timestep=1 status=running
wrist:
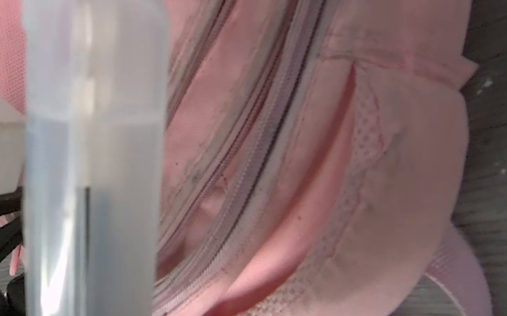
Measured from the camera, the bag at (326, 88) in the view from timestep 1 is 0.16 metres away.
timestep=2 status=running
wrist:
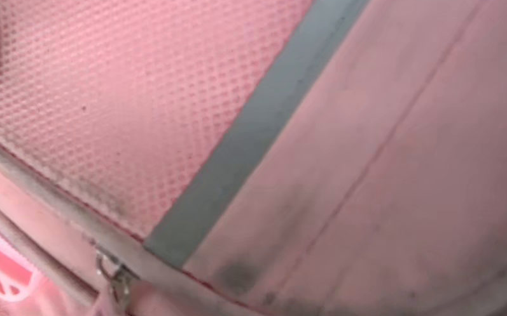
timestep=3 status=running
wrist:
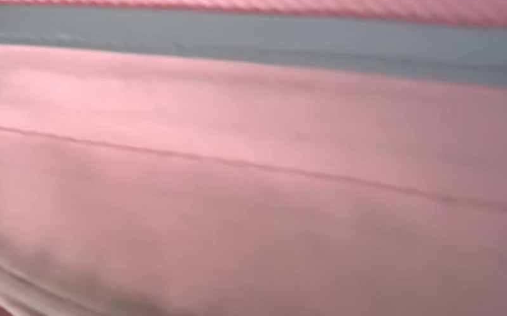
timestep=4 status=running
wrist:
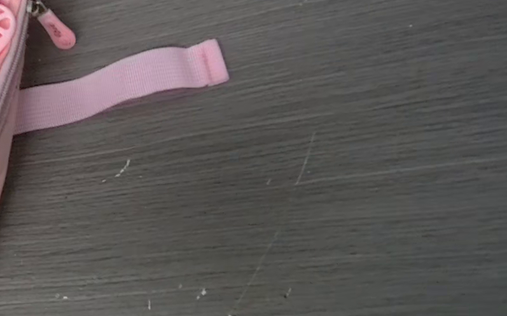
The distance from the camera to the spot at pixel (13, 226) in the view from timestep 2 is 0.10 metres.
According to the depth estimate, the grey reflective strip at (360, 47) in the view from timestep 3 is 0.07 metres from the camera.
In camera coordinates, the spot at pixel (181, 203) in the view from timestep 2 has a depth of 0.10 metres.
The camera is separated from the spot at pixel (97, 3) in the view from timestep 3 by 0.07 metres.
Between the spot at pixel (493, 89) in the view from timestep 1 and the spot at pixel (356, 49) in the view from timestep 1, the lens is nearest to the spot at pixel (356, 49) in the view from timestep 1.
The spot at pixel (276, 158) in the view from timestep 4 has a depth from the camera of 0.24 metres.
